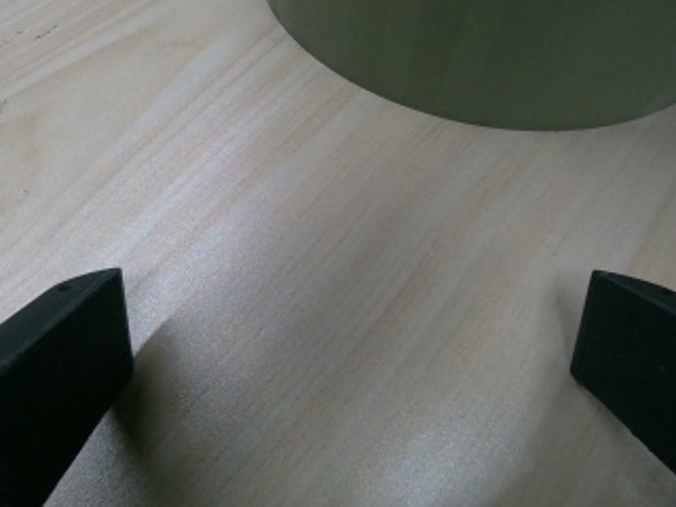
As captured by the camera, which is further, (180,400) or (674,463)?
(180,400)

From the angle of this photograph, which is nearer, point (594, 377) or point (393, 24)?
point (594, 377)

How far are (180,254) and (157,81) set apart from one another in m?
0.059

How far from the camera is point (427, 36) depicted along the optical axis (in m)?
0.109

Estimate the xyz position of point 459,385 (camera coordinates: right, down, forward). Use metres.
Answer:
(0.025, 0.027, 0.097)

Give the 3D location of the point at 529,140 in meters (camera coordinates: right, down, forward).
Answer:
(0.052, -0.031, 0.128)

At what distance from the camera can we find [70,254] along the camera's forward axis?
105 mm

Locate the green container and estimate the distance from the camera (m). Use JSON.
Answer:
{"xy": [520, 51], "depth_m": 0.105}

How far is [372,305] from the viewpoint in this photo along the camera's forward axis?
0.340 ft

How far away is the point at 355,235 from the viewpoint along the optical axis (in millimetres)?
111

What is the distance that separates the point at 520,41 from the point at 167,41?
0.102m

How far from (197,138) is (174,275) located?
4.1 cm

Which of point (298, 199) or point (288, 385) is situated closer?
point (288, 385)

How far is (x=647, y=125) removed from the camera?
13.3cm

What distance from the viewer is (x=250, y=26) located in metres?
0.144

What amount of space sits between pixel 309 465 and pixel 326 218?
0.056m

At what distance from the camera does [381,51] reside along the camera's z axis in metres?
0.119

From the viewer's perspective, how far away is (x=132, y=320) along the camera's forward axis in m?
0.099
